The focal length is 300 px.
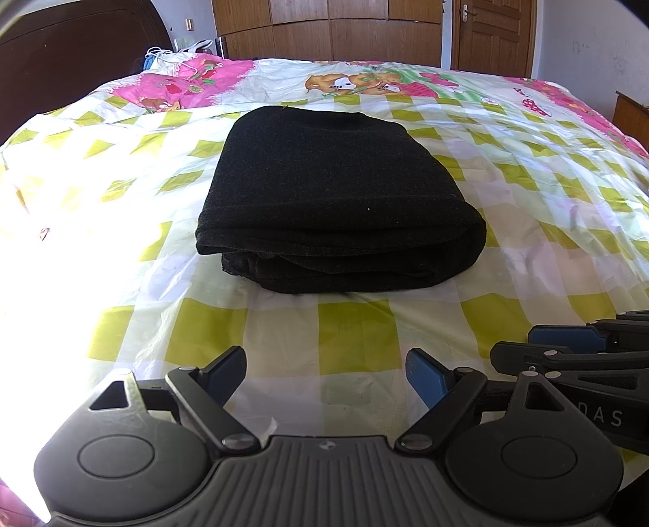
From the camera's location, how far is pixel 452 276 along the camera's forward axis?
222mm

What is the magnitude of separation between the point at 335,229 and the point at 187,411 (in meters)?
0.149

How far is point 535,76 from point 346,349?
11.398 ft

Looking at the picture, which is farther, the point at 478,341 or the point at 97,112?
the point at 97,112

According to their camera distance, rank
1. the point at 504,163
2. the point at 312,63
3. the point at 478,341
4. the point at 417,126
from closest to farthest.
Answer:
the point at 478,341 → the point at 504,163 → the point at 417,126 → the point at 312,63

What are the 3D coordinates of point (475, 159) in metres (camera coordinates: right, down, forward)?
(0.189, -0.155, 0.341)

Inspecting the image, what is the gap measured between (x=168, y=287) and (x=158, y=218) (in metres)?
0.120

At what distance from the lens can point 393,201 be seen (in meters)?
0.196

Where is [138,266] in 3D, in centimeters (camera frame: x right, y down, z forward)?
(-18.3, -1.3, 25.3)

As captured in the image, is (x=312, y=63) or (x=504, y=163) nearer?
(x=504, y=163)

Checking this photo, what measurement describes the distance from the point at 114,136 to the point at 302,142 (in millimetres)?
415

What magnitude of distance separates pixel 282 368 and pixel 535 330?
0.555 feet

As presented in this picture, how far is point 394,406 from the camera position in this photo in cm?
16.8

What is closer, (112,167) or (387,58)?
(112,167)

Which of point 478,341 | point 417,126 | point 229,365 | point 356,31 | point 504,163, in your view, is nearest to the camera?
point 229,365

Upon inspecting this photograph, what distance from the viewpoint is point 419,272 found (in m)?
0.215

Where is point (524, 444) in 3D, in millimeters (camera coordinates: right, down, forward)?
(45, 38, 52)

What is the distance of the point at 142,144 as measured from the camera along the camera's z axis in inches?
15.91

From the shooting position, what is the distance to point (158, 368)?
0.179 meters

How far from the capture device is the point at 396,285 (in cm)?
21.9

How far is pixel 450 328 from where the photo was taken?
0.194 m

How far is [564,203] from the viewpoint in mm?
294

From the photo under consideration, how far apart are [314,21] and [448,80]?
160.8cm
